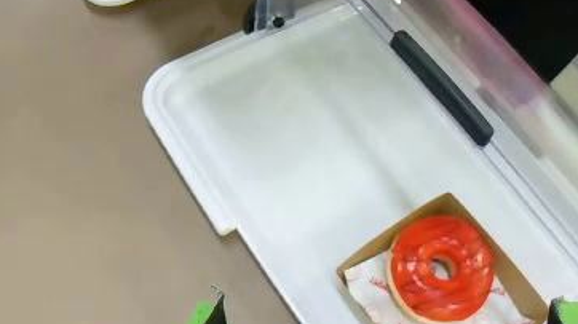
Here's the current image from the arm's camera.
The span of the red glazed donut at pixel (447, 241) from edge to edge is 9 centimeters.
